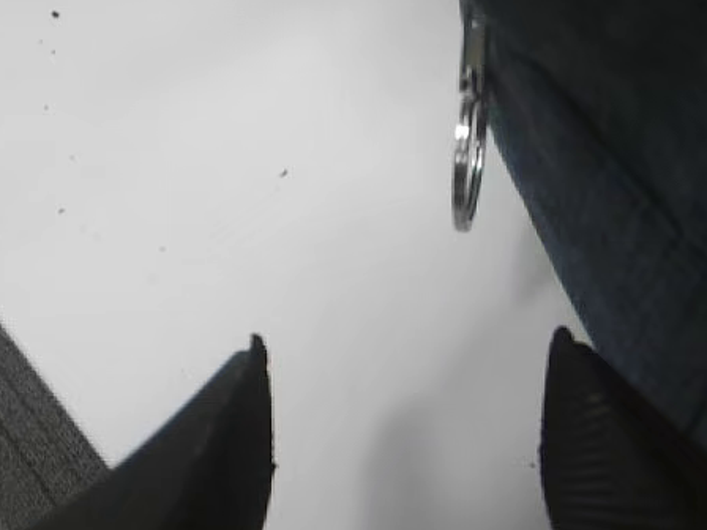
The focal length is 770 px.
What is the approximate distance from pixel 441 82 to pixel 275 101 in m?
0.05

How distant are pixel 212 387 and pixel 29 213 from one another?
0.16 metres

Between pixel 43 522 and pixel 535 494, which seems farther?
pixel 535 494

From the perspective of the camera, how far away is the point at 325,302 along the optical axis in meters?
0.20

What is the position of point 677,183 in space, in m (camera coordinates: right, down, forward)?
(0.037, -0.009, 0.087)

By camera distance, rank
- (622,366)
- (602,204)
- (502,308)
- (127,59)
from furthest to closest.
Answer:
(127,59)
(502,308)
(622,366)
(602,204)

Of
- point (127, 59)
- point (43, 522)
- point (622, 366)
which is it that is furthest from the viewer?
point (127, 59)

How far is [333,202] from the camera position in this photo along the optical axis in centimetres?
21.7

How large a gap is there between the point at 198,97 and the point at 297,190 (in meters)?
0.05

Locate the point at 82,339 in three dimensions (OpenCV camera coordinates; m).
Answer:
(-0.071, 0.020, 0.212)

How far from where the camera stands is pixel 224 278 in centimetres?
21.2

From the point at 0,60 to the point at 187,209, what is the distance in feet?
0.36

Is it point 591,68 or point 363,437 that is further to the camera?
point 363,437

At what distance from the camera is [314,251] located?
210 millimetres

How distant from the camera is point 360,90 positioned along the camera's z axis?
236 millimetres

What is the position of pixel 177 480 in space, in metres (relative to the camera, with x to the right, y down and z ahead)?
(-0.018, 0.022, 0.084)

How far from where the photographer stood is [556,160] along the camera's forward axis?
11.5 cm

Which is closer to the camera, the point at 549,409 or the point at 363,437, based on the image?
the point at 549,409

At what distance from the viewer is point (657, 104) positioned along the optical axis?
80mm

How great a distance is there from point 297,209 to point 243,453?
0.400ft

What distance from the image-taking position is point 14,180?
9.81 inches

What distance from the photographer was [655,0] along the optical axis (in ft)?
0.22

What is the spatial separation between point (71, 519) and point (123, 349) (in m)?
0.13
